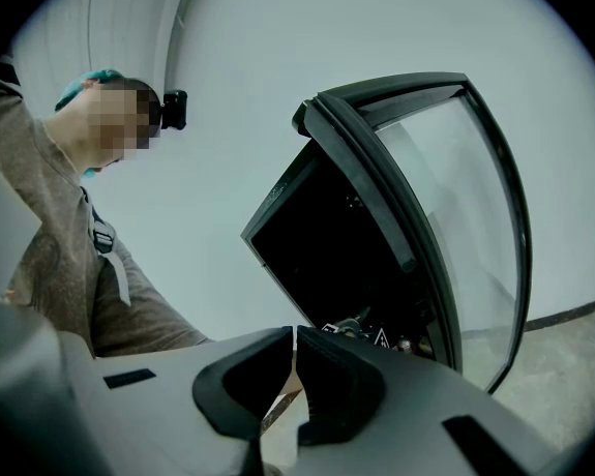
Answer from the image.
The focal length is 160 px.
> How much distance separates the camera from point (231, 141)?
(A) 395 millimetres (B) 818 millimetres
(B)
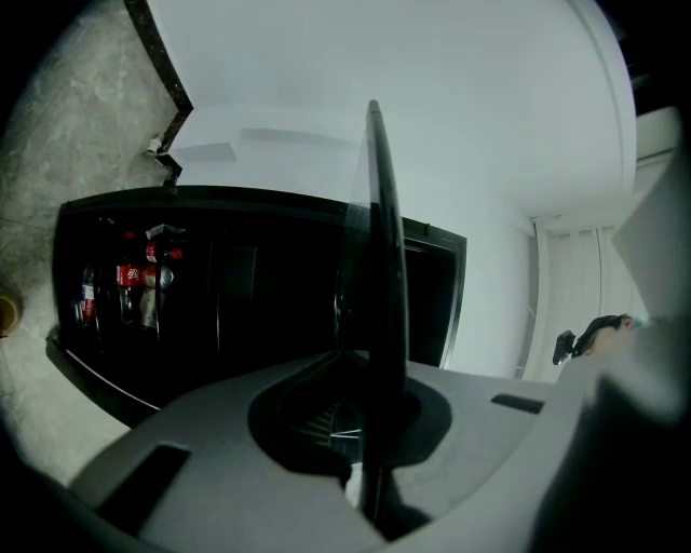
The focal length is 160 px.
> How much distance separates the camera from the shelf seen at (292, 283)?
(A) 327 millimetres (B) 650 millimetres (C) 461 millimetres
(C)
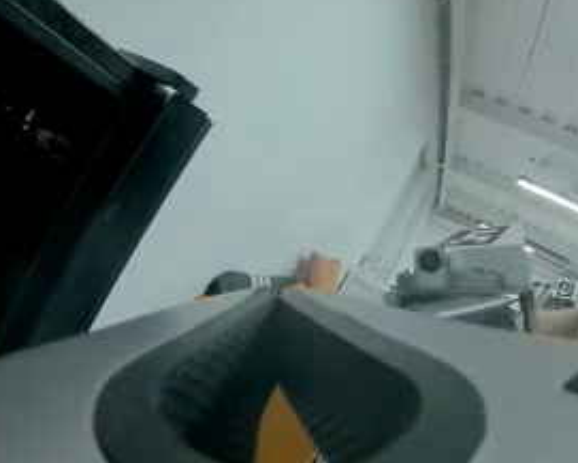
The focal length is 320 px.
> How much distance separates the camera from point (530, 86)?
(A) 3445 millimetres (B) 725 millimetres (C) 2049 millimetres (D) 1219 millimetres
(C)
